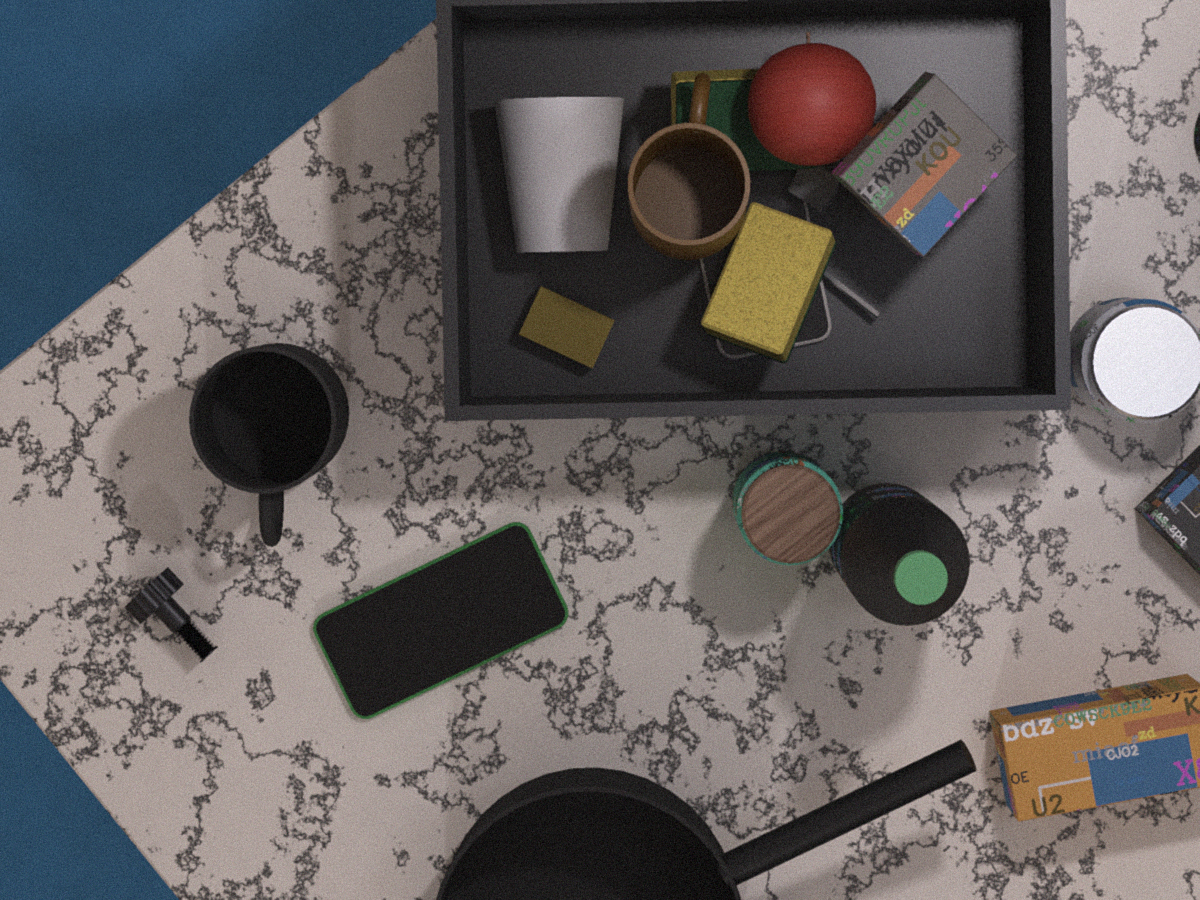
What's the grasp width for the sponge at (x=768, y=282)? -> Around 6 cm
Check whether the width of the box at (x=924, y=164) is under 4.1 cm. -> No
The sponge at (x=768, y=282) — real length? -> Around 9 cm
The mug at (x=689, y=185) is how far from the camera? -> Around 240 cm
